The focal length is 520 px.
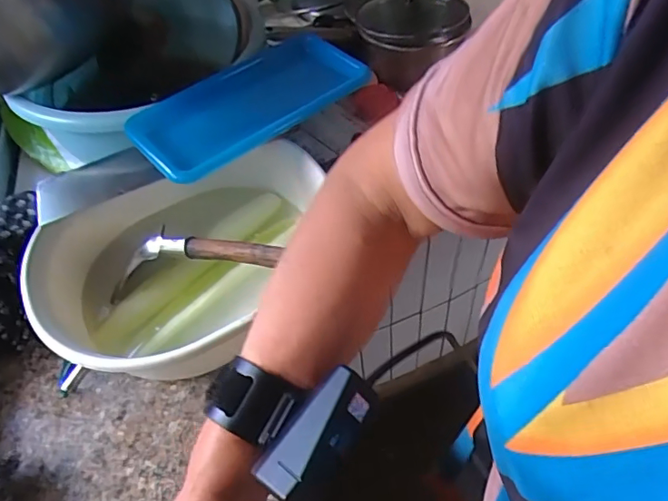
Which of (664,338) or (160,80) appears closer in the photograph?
(664,338)

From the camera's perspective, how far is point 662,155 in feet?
0.466

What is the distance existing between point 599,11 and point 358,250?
0.525 feet

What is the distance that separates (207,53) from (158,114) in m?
0.374

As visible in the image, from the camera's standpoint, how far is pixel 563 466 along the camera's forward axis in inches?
6.71

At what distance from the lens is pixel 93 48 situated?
0.674m

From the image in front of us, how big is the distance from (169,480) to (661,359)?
475 mm

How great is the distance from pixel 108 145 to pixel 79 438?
0.338 m

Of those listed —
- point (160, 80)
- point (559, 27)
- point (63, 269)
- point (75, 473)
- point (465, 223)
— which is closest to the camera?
point (559, 27)

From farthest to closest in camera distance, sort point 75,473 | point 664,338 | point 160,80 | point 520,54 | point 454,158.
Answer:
1. point 160,80
2. point 75,473
3. point 454,158
4. point 520,54
5. point 664,338

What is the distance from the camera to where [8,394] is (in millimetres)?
569

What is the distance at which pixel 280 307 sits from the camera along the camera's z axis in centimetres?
28.4

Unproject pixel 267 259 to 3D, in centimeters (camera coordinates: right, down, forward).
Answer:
(-6.3, 0.8, 48.7)

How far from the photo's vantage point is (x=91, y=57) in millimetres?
672

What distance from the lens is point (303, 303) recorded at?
0.281 meters

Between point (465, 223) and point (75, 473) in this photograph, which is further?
point (75, 473)

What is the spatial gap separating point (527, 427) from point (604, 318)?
1.91 inches

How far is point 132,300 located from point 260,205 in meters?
0.197

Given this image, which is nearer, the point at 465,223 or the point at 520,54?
the point at 520,54

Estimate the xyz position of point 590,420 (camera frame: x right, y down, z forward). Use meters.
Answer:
(0.079, 0.053, 0.160)

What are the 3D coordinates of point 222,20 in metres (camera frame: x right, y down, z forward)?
(-0.175, -0.361, 0.814)

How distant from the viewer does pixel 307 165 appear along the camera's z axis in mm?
598

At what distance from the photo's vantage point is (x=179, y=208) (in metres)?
0.680
